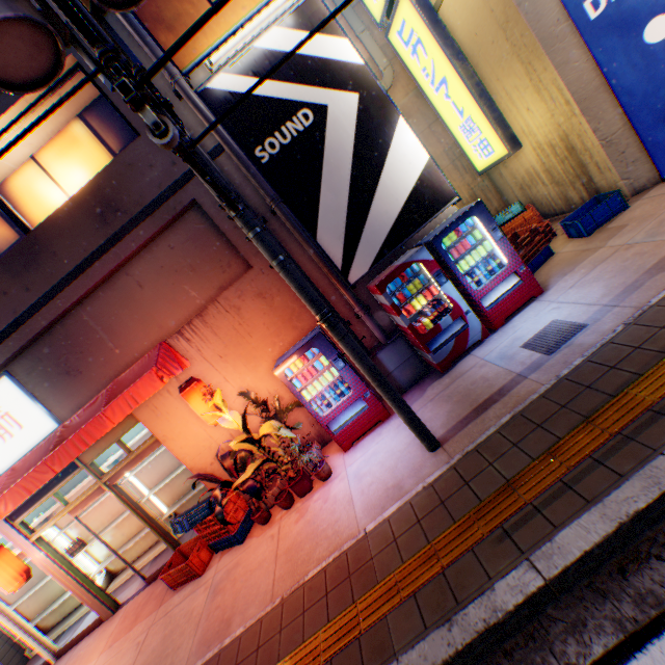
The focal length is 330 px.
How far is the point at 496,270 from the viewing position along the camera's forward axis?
6.08 m

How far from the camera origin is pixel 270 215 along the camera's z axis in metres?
6.34

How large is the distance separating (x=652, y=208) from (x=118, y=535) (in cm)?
1414

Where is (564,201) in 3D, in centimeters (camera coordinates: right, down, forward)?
(574, -325, 822)

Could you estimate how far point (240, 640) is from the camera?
4156 millimetres

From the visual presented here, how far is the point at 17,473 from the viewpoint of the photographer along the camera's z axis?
6.25 metres

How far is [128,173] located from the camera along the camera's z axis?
19.8 ft

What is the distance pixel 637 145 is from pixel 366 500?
8154 millimetres

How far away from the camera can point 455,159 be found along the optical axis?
9883mm

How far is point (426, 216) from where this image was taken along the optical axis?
20.9ft

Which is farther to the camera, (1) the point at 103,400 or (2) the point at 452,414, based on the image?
(1) the point at 103,400

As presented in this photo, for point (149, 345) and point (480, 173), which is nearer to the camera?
point (149, 345)

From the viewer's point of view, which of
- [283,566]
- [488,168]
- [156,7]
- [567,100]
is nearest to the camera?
[283,566]

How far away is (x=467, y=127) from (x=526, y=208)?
2657mm

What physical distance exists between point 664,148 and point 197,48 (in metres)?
8.47

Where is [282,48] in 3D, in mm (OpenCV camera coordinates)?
(-874, -4931, 5770)

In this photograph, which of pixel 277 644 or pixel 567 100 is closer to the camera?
pixel 277 644

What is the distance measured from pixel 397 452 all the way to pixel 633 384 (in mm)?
3008

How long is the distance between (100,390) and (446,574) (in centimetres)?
702

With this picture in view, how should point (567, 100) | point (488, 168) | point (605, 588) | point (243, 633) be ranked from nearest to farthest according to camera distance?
point (605, 588) < point (243, 633) < point (567, 100) < point (488, 168)

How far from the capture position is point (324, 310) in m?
4.19

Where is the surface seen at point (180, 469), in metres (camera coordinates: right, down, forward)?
(-3.84, 3.45, 8.40)

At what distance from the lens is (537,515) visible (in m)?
2.95
